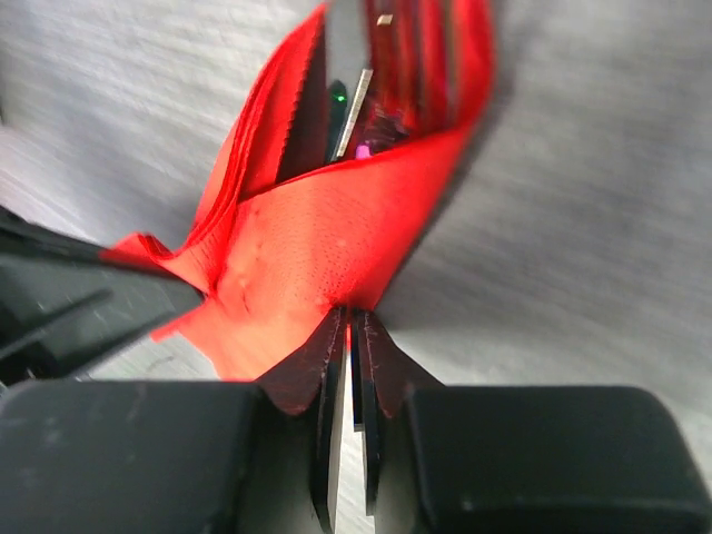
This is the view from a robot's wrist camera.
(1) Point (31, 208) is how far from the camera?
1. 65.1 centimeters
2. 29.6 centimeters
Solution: 2. 29.6 centimeters
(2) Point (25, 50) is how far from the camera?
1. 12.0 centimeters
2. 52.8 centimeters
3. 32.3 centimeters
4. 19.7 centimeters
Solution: 4. 19.7 centimeters
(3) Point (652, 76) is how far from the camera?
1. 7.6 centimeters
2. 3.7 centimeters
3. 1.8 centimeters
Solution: 1. 7.6 centimeters
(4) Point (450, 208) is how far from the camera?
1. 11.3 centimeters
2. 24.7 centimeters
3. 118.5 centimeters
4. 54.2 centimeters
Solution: 1. 11.3 centimeters
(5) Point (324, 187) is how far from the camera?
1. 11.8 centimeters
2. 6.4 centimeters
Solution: 1. 11.8 centimeters
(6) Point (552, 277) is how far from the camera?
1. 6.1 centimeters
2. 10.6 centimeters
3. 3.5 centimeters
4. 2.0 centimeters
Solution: 2. 10.6 centimeters
